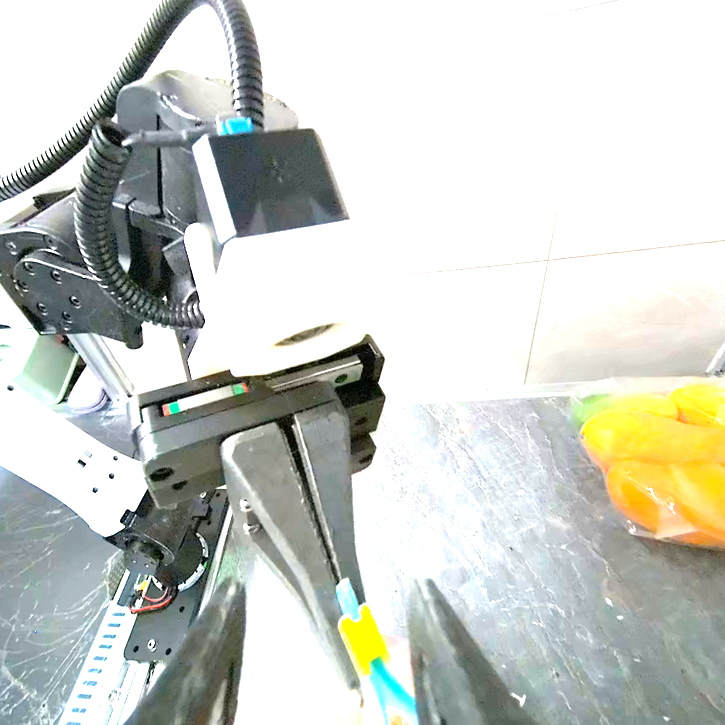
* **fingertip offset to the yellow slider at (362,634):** right 1 centimetre, down 3 centimetres and forward 1 centimetre
